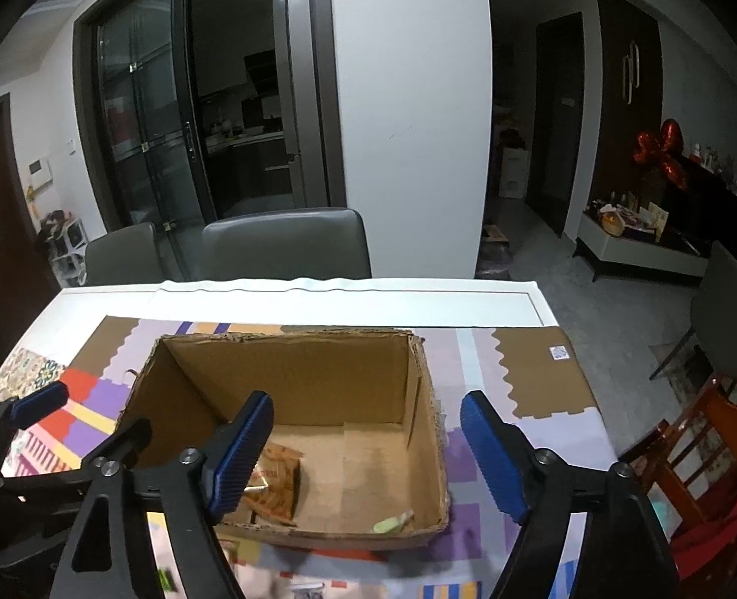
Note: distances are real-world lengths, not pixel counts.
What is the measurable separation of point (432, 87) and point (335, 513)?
125.2 centimetres

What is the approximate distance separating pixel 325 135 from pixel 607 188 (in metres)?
2.070

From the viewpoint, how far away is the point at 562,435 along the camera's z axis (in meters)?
0.284

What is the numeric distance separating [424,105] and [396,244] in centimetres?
63.9

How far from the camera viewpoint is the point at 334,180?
3.948 feet

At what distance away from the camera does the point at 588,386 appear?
33.5 cm

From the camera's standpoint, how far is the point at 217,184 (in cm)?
144.0

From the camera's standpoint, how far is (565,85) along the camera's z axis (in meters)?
1.751

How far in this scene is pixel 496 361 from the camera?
390 mm

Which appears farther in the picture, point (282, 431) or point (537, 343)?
point (537, 343)

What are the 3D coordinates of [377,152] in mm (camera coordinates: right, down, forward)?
(37, -589, 1115)

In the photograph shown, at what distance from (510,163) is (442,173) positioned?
231.0 cm

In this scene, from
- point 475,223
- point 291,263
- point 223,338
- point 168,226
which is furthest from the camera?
point 168,226

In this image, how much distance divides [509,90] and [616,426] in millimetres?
3593

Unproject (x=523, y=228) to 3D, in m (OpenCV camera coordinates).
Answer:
(1.405, -0.654, 2.457)

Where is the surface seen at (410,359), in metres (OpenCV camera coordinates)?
(0.033, 0.047, 0.237)

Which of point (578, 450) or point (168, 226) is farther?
point (168, 226)

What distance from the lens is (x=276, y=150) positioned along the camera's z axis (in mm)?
2918

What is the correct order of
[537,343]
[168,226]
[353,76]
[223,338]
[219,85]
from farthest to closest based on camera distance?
[219,85]
[168,226]
[353,76]
[537,343]
[223,338]

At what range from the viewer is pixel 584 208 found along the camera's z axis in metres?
1.849

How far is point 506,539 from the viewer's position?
0.202 meters

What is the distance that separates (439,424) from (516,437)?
9.0cm

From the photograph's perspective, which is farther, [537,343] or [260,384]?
[537,343]
